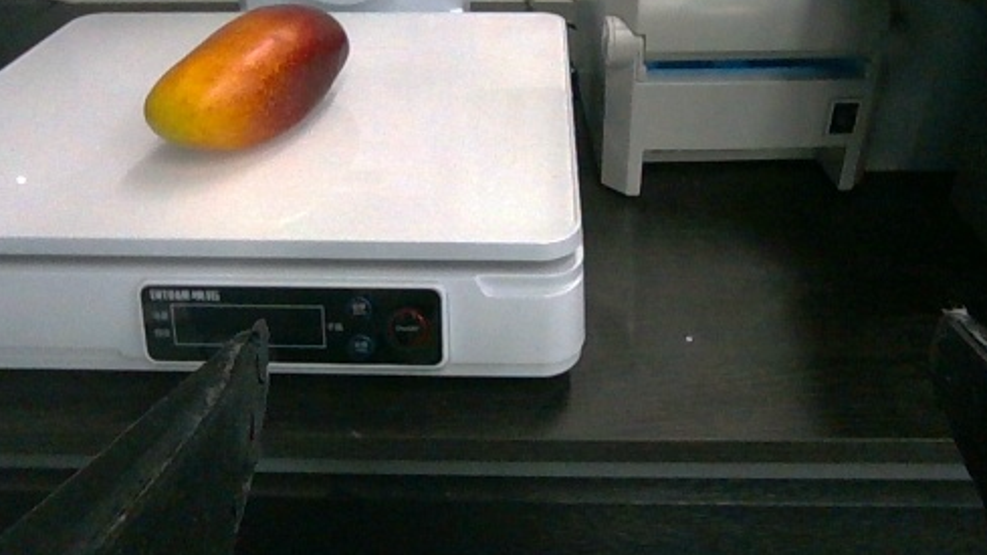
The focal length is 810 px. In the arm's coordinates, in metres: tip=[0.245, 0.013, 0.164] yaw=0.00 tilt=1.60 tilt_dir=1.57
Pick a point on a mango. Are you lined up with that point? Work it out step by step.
Mango: pixel (249, 75)
Going straight down, the gripper lands: below the picture
Offset right in the picture ≈ -0.142 m
Offset up in the picture ≈ 0.279 m
Picture right, in the arm's axes = (cos(yaw), sin(yaw)) = (cos(0.00), sin(0.00)) = (1.000, 0.000)
Picture up, in the arm's axes = (-sin(yaw), cos(yaw)) = (0.000, 1.000)
Move = offset right × picture right + offset up × picture up = -0.142 × (1.000, 0.000) + 0.279 × (0.000, 1.000) = (-0.142, 0.279) m
Target = tip + move = (0.245, 0.013) + (-0.142, 0.279) = (0.103, 0.292) m
Length of the move = √((-0.142)² + 0.279²) = 0.313 m
Lined up (within 0.02 m)? 0.313 ≥ 0.02, so no
